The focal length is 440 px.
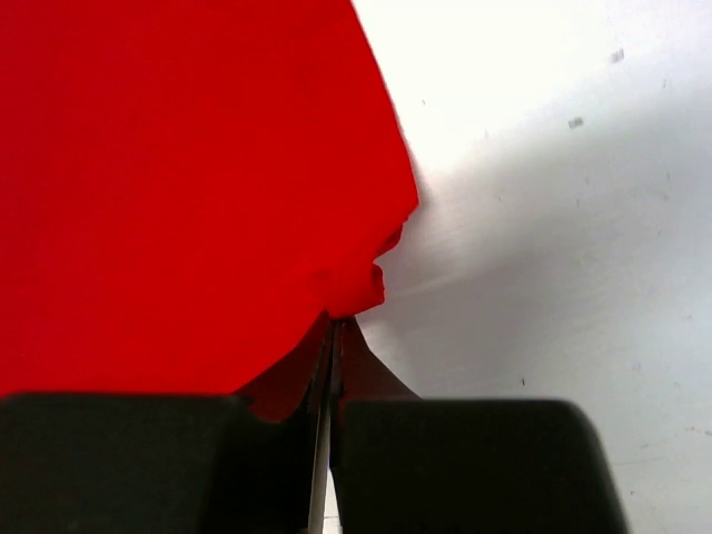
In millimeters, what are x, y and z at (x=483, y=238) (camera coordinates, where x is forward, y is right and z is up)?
(162, 47, 13)

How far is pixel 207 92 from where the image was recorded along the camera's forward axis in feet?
0.55

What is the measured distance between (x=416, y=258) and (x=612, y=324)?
76 mm

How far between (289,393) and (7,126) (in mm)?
201

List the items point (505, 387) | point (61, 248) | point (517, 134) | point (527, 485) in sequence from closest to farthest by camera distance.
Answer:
point (527, 485), point (517, 134), point (505, 387), point (61, 248)

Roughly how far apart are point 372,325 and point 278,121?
89 millimetres

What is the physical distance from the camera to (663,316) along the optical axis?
0.15 m

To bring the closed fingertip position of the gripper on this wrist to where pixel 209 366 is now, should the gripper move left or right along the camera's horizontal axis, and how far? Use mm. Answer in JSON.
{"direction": "left", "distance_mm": 63}

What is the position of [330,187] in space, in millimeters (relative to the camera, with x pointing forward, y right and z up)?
(168, -10, 33)

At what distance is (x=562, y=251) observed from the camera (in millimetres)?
157

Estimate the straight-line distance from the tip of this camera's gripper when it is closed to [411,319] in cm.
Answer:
4.0

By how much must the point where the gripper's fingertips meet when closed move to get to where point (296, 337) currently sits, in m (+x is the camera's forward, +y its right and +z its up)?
(0.041, -0.020, -0.011)

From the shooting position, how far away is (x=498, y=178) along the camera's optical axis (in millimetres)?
155

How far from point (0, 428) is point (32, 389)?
0.843ft

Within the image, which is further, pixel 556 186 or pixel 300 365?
pixel 556 186

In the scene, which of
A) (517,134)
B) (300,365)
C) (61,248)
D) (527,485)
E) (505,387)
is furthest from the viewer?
(61,248)

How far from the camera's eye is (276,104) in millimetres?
164

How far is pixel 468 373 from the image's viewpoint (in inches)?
7.01

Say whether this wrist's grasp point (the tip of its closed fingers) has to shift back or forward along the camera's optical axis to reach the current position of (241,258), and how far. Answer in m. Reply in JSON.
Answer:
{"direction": "forward", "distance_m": 0.035}

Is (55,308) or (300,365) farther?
(55,308)

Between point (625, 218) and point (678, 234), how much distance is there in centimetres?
1.8

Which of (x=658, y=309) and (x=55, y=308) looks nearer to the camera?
(x=658, y=309)

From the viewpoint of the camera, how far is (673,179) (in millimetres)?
142

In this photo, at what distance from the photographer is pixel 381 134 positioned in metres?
0.16

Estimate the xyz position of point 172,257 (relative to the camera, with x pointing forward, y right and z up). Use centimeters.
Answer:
(19.1, -8.1, 0.7)

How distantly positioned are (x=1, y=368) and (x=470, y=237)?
0.837 feet

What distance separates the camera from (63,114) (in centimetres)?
18.4
